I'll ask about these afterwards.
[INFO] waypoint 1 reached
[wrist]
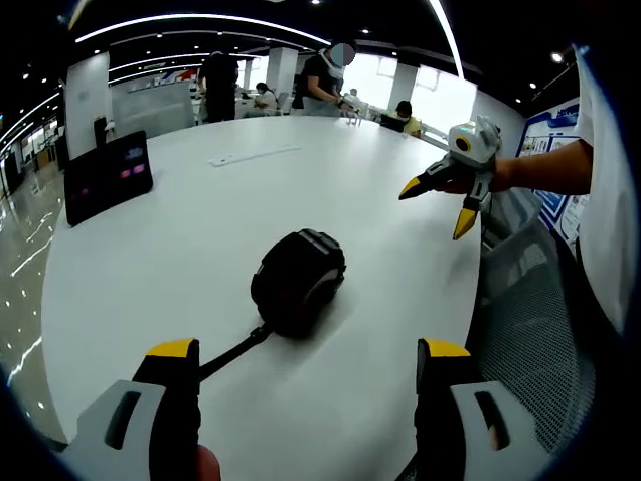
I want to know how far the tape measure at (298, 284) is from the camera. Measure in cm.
15.1cm.
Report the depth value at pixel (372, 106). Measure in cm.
501.8cm.
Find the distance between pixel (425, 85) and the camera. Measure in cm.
399.2cm.
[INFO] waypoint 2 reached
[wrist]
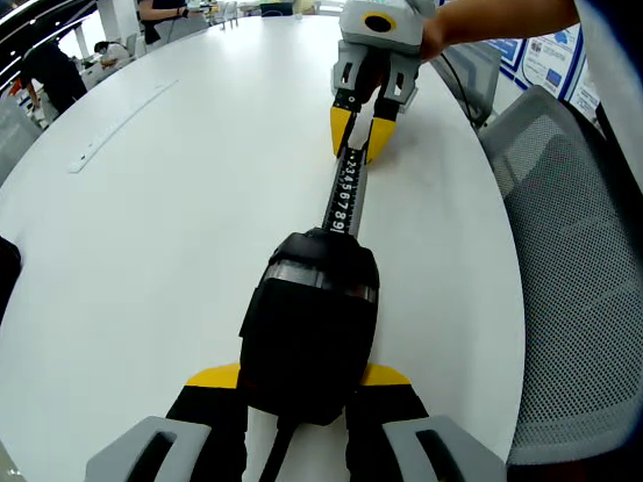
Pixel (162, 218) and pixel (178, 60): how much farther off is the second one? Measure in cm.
30.2cm.
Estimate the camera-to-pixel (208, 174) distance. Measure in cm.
22.2cm.
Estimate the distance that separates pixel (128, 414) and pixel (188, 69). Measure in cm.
66.9cm.
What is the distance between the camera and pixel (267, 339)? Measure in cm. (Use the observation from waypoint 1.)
18.2cm.
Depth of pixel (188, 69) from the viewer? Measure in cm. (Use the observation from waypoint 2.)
43.0cm.
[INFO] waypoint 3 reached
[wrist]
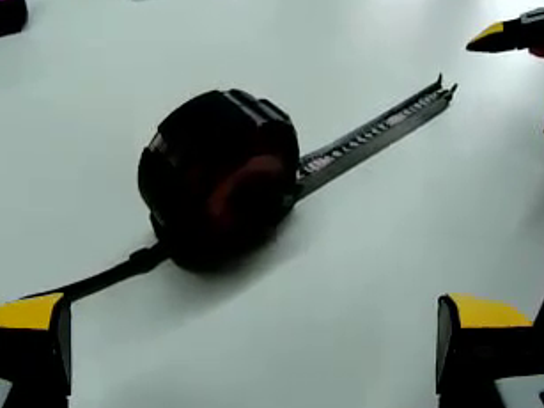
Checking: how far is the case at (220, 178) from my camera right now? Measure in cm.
16.3cm.
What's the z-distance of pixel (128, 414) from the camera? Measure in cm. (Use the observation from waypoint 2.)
10.0cm.
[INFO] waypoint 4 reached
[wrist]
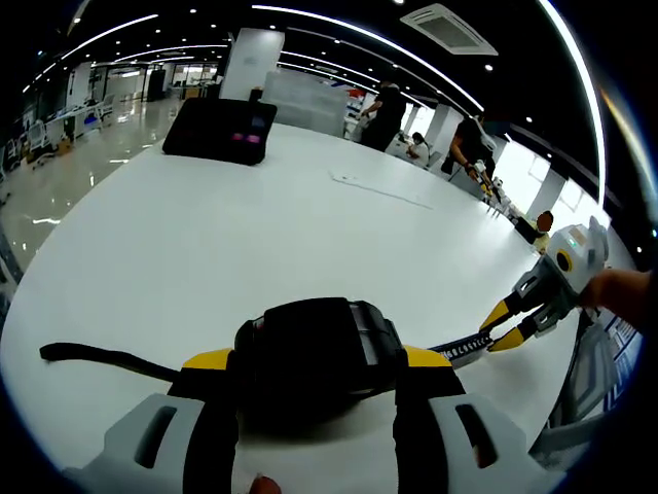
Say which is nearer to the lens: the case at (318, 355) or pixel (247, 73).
The case at (318, 355).
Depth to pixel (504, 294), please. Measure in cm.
33.6cm.
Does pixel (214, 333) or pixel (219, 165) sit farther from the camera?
Pixel (219, 165).
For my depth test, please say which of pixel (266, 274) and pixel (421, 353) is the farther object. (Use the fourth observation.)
Pixel (266, 274).
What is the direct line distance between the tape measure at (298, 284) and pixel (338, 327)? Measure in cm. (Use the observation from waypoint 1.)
8.7cm.
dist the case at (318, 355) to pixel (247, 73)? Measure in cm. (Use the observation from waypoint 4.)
542.0cm.
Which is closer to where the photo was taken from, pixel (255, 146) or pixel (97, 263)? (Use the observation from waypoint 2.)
Pixel (97, 263).
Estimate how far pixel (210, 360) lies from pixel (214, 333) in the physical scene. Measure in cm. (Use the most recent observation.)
6.9cm.
